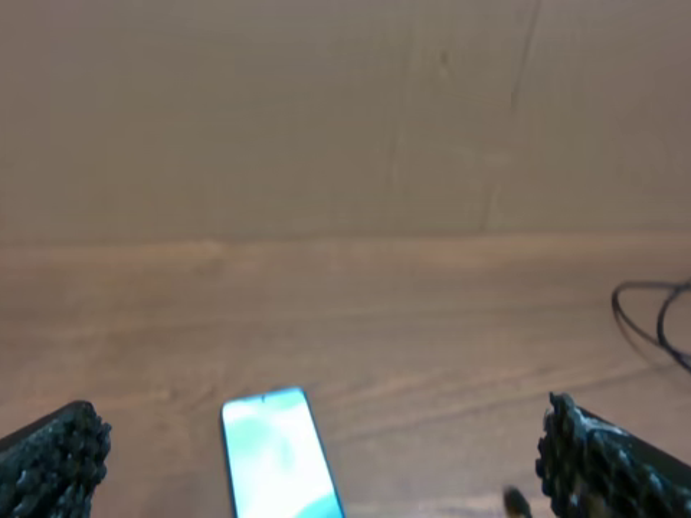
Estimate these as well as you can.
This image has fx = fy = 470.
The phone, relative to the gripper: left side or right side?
left
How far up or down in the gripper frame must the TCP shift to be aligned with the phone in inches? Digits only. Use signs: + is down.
+9.2
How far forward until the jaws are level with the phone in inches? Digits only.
6.5
